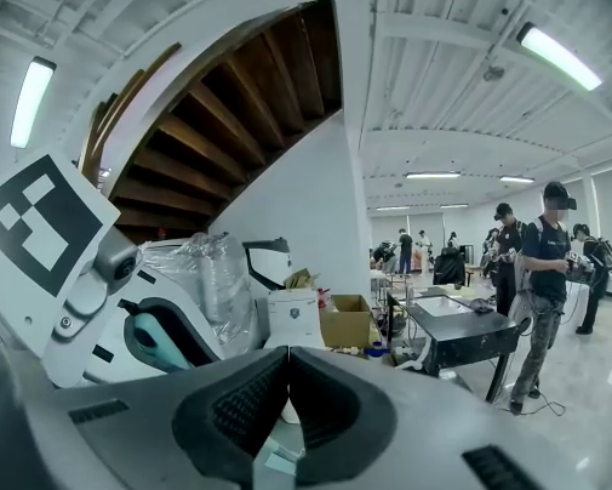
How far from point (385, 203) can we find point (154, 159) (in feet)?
16.84

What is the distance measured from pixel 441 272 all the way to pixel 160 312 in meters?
4.12

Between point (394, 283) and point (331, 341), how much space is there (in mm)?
2278

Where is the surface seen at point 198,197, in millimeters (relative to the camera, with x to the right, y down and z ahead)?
(-1154, -535, 1764)

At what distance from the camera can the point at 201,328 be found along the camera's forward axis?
14.1 cm

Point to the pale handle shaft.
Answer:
(269, 483)

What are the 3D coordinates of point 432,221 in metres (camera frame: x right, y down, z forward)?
(3.946, -0.767, 5.250)

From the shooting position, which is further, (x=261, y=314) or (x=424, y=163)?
(x=424, y=163)

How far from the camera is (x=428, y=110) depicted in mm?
2034

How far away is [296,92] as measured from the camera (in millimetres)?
1502

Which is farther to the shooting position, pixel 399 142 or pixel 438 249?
pixel 438 249

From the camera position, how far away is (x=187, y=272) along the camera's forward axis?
754 mm

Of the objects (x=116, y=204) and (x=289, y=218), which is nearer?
(x=116, y=204)

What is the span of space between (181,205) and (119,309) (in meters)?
1.86

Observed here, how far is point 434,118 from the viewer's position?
2171 mm

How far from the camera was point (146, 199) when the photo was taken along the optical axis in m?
1.15

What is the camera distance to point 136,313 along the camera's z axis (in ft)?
0.33

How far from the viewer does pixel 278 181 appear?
2.03m
